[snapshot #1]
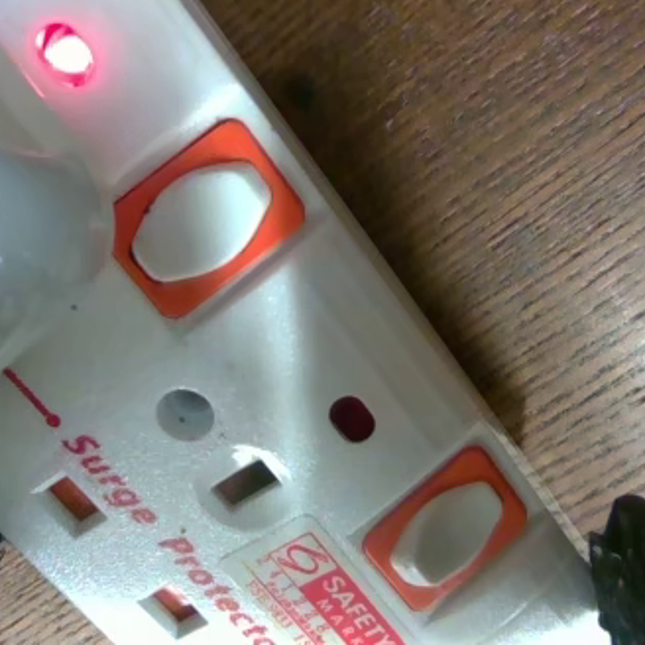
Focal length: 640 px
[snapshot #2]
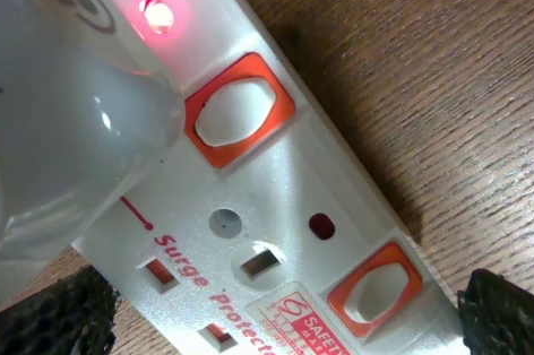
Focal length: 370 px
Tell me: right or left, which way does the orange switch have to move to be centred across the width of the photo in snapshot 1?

left

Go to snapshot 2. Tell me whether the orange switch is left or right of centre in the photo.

right

